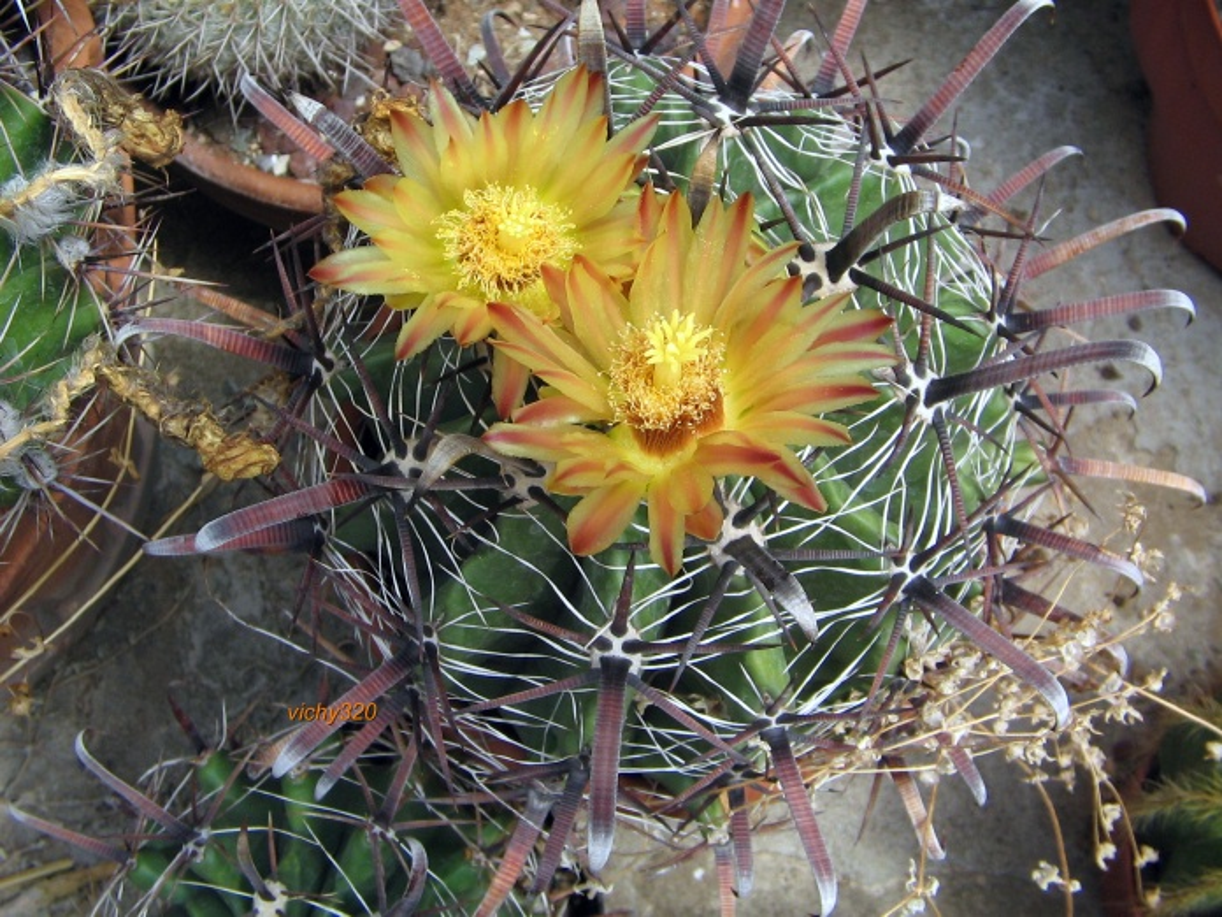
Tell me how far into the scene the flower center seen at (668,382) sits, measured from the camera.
26.7 cm
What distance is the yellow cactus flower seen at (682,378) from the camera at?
26.7 cm
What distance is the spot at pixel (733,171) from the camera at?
32.1 cm
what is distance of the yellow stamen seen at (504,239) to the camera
28.1 cm
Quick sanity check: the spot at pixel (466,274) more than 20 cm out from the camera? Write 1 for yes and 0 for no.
1
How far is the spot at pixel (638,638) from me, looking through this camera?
30.5 cm
